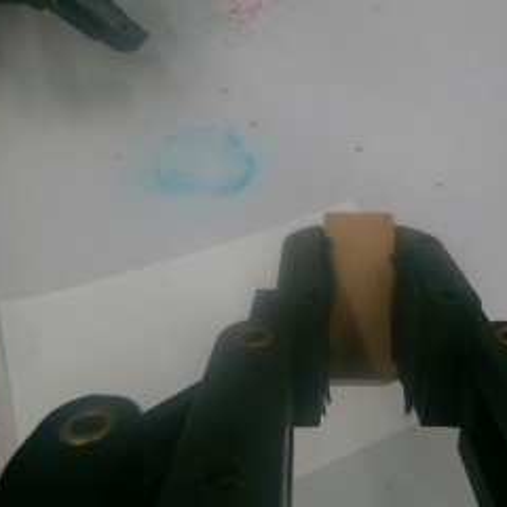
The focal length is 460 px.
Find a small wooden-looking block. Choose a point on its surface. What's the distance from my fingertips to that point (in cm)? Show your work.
Where the fingertips would meet: pixel (356, 280), depth ≈ 11.2 cm
Small wooden-looking block: pixel (360, 231), depth ≈ 9.8 cm
Ahead = object depth - fingertip depth = 9.8 - 11.2 = -1.4 cm
Right of the fingertips ≈ 0.0 cm
Down from the fingertips ≈ -1.1 cm
Distance = √(ahead² + right² + down²) = √((-1.4)² + 0.0² + (-1.1)²) = 1.8 cm
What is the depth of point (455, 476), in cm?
16.6
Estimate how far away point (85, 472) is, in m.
0.052
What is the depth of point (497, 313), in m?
0.202
